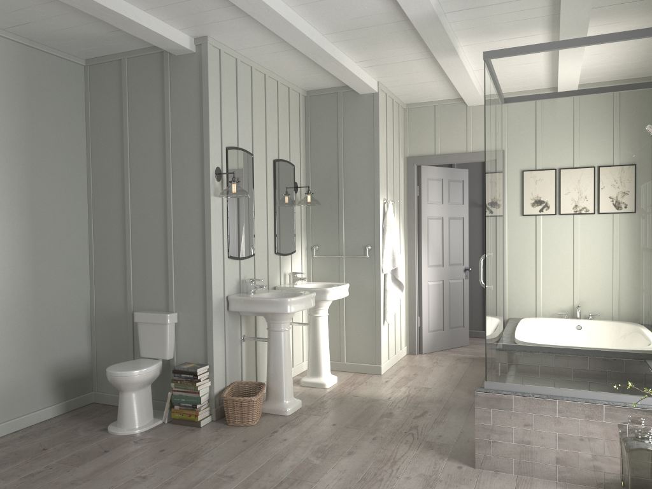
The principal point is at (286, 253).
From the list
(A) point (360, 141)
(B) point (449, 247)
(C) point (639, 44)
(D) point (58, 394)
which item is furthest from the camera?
(B) point (449, 247)

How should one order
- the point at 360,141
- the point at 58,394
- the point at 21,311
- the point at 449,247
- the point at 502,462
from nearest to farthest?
1. the point at 502,462
2. the point at 21,311
3. the point at 58,394
4. the point at 360,141
5. the point at 449,247

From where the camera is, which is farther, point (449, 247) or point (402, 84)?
point (449, 247)

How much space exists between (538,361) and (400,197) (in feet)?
10.4

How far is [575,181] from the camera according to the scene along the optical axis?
9.80ft

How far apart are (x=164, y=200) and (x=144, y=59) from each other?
3.57 ft

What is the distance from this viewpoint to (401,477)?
3119 millimetres

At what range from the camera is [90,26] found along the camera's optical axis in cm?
381

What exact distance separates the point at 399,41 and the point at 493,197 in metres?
1.66

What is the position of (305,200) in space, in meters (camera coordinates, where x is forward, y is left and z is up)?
(5.28, -0.18, 0.49)

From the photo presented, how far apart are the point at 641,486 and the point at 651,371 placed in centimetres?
56

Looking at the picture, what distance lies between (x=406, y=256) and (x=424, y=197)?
2.27 ft

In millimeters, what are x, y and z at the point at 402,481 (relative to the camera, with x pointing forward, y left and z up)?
(3062, -627, -1242)

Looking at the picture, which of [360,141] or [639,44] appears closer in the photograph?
[639,44]

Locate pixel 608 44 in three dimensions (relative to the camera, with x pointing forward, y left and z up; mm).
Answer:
(2900, -1660, 1074)

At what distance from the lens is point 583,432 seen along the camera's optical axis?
2970 mm

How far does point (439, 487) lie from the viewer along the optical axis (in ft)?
9.80

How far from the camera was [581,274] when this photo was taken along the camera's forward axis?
299 cm

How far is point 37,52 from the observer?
13.5 feet

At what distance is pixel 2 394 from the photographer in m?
3.86

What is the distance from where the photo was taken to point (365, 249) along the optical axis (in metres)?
5.42

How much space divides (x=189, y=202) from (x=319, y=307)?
5.12 feet

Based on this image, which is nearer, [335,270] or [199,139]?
[199,139]
